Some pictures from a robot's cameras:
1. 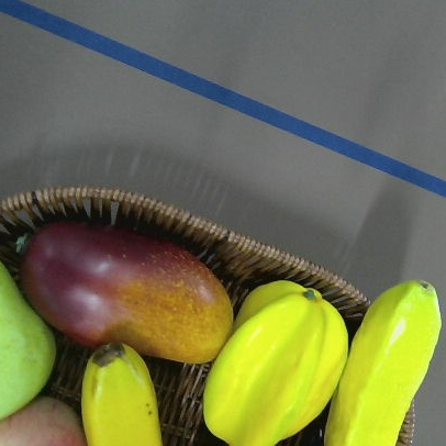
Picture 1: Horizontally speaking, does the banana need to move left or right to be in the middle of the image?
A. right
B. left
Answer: A
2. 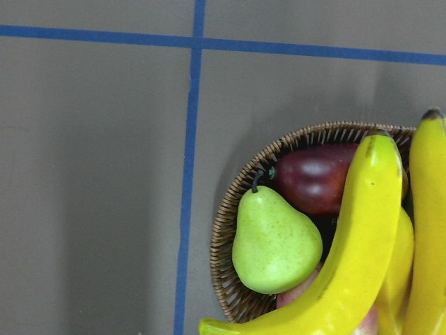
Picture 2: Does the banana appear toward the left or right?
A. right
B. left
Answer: A
